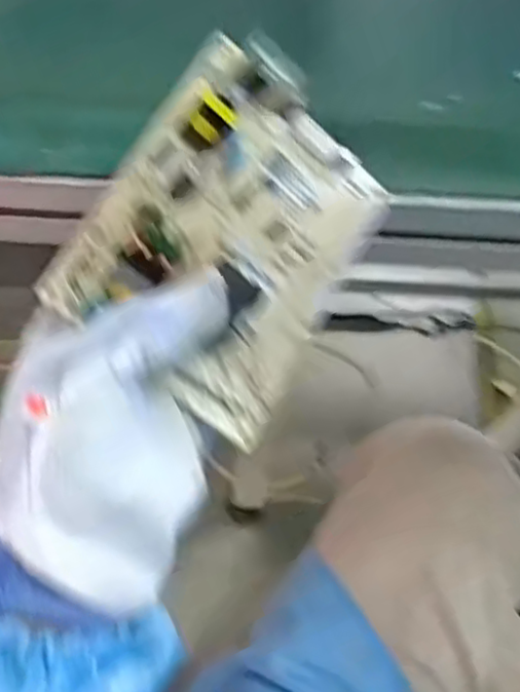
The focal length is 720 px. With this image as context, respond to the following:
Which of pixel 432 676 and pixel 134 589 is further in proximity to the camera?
pixel 432 676

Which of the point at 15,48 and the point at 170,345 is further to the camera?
the point at 15,48

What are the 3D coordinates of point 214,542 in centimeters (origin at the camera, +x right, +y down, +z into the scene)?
(-9.8, 42.5, 151.8)

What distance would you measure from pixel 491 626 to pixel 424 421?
0.519 feet

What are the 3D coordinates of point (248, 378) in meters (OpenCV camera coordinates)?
(-0.005, 0.013, 0.290)

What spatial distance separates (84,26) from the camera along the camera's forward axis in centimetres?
66.5

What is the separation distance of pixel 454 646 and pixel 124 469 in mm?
344

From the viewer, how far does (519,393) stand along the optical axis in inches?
45.12

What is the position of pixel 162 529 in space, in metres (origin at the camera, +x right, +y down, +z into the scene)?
(-0.034, 0.064, 0.243)

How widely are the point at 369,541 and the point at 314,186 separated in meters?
0.29

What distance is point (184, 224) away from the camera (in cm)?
28.9

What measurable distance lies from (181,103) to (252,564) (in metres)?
1.31

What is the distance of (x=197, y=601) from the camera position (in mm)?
1472

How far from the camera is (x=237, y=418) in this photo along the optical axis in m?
0.28

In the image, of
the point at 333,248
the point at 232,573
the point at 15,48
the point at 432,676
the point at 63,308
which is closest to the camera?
the point at 63,308

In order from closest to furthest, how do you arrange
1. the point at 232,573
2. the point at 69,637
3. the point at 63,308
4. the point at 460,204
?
the point at 69,637 < the point at 63,308 < the point at 460,204 < the point at 232,573

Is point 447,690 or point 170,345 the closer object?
point 170,345

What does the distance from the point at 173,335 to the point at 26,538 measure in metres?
0.08

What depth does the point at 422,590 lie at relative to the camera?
0.48 metres

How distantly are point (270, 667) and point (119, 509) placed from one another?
30.1 cm

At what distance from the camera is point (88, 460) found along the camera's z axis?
0.22 metres

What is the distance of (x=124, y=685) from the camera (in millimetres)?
218

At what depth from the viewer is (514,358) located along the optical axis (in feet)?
3.64
